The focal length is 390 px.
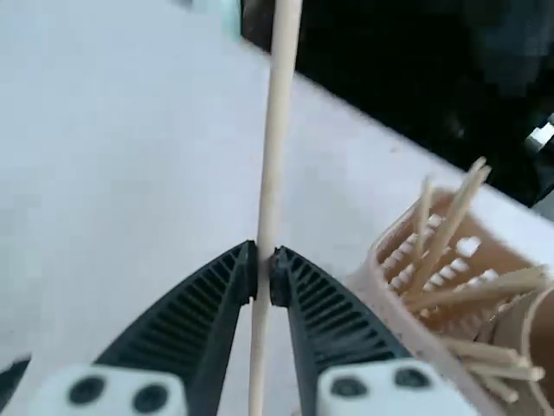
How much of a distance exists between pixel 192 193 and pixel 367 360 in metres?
0.34

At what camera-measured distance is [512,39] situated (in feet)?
1.69

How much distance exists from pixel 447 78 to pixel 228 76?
36.2cm

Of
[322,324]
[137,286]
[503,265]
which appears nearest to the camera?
[322,324]

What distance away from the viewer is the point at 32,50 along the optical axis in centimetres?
46.4

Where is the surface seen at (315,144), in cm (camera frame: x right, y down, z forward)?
(3.4, -7.3, 44.4)

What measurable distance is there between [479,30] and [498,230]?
0.29 meters

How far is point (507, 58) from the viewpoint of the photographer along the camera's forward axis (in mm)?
538

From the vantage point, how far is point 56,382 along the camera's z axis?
0.07 metres

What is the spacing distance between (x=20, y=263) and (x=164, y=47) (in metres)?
0.30

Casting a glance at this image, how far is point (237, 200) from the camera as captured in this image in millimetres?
401

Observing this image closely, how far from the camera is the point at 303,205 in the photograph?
40.6 cm

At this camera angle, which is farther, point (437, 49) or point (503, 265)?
point (437, 49)

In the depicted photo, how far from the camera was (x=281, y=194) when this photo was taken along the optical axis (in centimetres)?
41.0

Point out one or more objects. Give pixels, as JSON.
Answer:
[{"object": "pale basket", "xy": [385, 261]}, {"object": "wooden chopstick", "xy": [279, 104]}]

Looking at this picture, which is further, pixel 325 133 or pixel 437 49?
pixel 437 49

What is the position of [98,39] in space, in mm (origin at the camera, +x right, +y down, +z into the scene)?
(-230, -208, 482)

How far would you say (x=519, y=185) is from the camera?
688 mm
